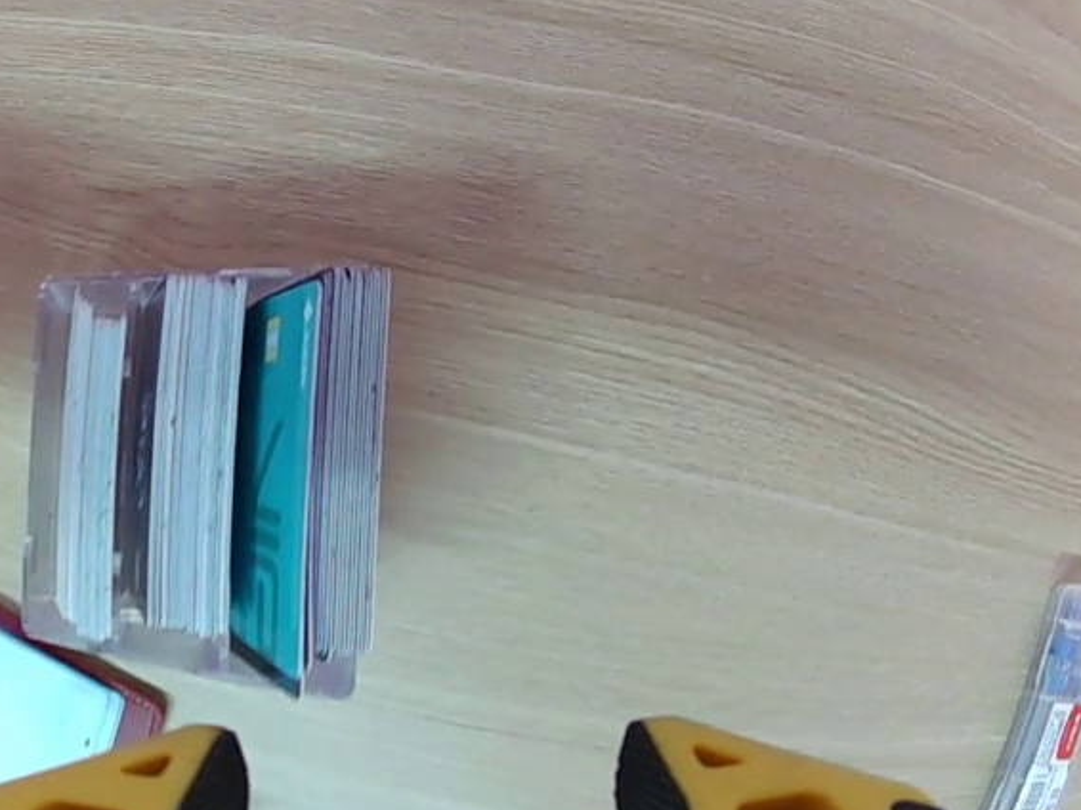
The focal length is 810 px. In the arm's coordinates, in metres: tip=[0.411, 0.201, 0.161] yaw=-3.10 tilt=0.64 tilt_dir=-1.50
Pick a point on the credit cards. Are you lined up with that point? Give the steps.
Credit cards: at (193, 472)
Spot straight below the gripper: (440, 605)
Offset right in the picture ≈ -0.056 m
Offset up in the picture ≈ 0.038 m
Picture right, in the arm's axes = (cos(yaw), sin(yaw)) = (cos(-3.10), sin(-3.10)) = (-0.999, -0.042)
Picture up, in the arm's axes = (-sin(yaw), cos(yaw)) = (0.042, -0.999)
Move = offset right · picture right + offset up · picture up = -0.056 · (-0.999, -0.042) + 0.038 · (0.042, -0.999) = (0.058, -0.036) m
New position = tip + move = (0.411, 0.201) + (0.058, -0.036) = (0.469, 0.165) m
Length of the move = √(0.058² + (-0.036)²) = 0.068 m
Lined up (within 0.02 m)? 0.068 ≥ 0.02, so no
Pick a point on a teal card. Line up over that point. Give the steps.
Teal card: at (275, 491)
Spot straight below the gripper: (440, 605)
Offset right in the picture ≈ -0.037 m
Offset up in the picture ≈ 0.035 m
Picture right, in the arm's axes = (cos(yaw), sin(yaw)) = (cos(-3.10), sin(-3.10)) = (-0.999, -0.042)
Picture up, in the arm's axes = (-sin(yaw), cos(yaw)) = (0.042, -0.999)
Move = offset right · picture right + offset up · picture up = -0.037 · (-0.999, -0.042) + 0.035 · (0.042, -0.999) = (0.038, -0.033) m
New position = tip + move = (0.411, 0.201) + (0.038, -0.033) = (0.449, 0.168) m
Length of the move = √(0.038² + (-0.033)²) = 0.050 m
Lined up before moving (within 0.02 m)? 0.050 ≥ 0.02, so no
